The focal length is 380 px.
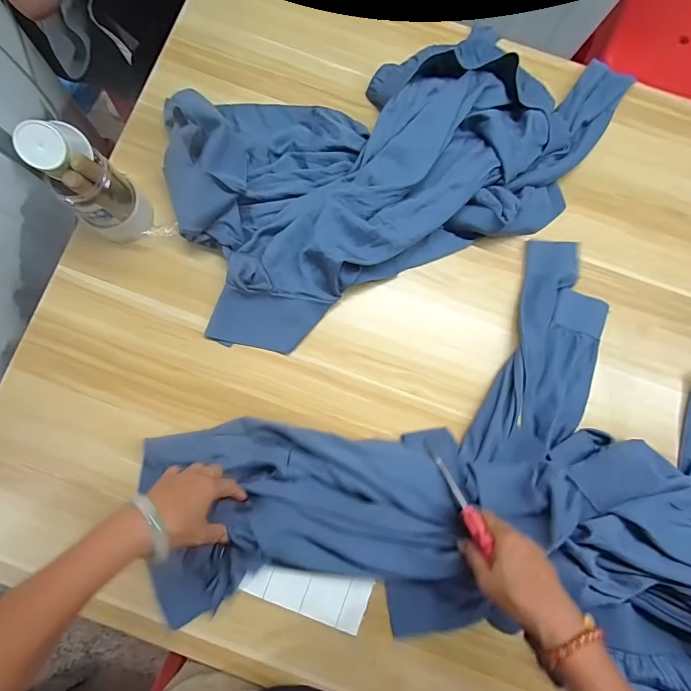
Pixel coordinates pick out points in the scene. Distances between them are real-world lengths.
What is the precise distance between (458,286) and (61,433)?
58.2 centimetres

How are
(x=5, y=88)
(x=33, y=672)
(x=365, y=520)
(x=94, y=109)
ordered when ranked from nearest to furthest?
(x=33, y=672) → (x=365, y=520) → (x=5, y=88) → (x=94, y=109)

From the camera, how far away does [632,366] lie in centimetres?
53.8

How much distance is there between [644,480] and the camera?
46.3 centimetres

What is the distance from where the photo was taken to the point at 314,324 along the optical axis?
0.527 metres

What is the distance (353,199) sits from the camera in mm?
509

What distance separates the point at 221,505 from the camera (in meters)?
0.469

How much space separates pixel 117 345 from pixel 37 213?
2.070ft

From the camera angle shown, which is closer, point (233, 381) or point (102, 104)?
point (233, 381)

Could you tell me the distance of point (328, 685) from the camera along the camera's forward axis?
47.2 cm

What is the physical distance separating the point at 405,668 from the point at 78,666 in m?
1.131

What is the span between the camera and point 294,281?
0.516m

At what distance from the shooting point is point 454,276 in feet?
1.832

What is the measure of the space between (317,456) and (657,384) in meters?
0.480

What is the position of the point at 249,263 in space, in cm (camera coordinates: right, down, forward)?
(-13.0, -11.1, 50.6)

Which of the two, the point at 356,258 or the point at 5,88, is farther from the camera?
the point at 5,88

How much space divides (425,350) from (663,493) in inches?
12.67

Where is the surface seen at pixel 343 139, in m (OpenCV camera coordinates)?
(-0.003, -0.291, 0.532)

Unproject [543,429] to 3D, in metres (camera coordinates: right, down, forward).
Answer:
(0.266, 0.113, 0.513)

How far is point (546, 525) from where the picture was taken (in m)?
0.446

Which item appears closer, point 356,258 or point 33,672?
point 33,672

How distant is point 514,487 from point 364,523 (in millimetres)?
189

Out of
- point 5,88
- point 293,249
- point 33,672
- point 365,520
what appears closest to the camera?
point 33,672
